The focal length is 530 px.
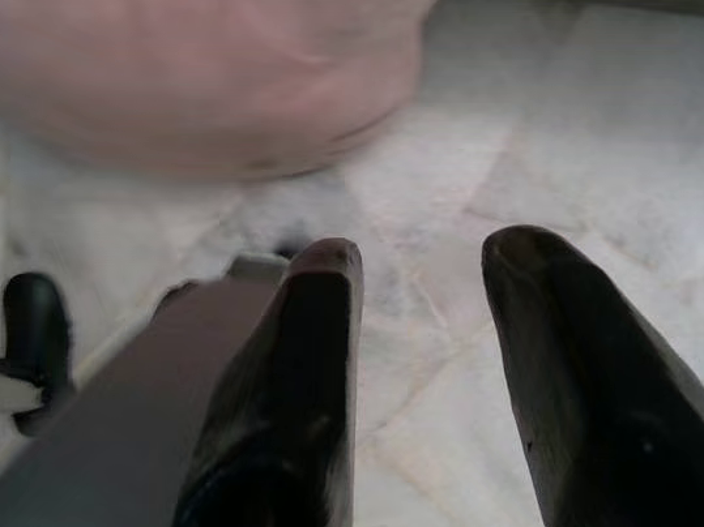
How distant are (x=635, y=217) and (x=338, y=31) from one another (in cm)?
48.8

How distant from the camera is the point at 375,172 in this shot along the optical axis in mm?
611

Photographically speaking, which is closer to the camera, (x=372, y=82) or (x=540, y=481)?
(x=540, y=481)

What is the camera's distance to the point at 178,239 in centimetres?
64.2

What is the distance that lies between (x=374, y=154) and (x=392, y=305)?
18.3 cm

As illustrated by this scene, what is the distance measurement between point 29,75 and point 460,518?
66.7cm

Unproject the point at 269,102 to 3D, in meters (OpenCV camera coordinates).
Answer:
(-0.060, -0.118, 0.378)

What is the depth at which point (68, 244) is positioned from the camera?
635 millimetres

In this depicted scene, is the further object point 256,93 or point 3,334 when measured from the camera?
point 3,334

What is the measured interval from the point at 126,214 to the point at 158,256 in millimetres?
64

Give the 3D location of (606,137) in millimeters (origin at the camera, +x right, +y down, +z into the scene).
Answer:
(305, -152, 631)

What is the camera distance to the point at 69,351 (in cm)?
65.3

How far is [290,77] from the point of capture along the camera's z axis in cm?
35.8

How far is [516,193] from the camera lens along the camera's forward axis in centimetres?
63.1

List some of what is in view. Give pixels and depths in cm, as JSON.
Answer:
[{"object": "floor", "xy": [554, 136], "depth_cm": 62.5}]

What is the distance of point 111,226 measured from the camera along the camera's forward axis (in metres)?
0.635

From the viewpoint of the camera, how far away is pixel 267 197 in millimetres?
617

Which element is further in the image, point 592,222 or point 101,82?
point 592,222
